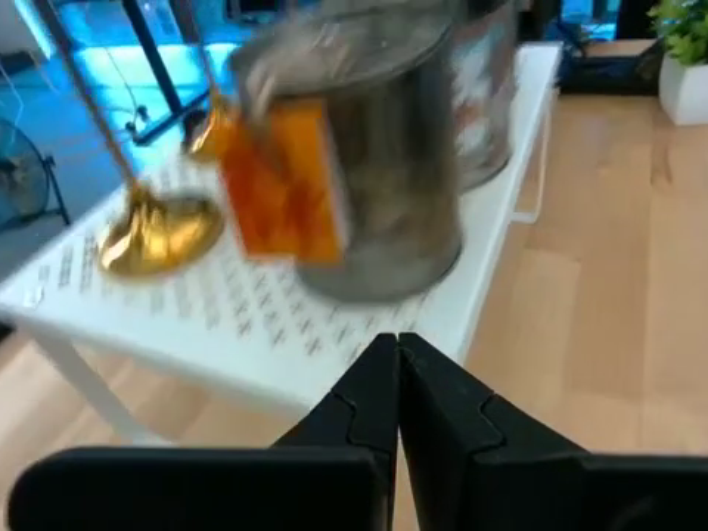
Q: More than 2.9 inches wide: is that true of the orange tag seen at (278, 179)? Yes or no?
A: No
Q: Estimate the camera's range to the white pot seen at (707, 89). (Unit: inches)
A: 18.7 inches
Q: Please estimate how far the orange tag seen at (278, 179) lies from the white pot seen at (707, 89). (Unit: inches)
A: 20.8 inches
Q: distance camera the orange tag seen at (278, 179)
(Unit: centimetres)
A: 14.3 centimetres
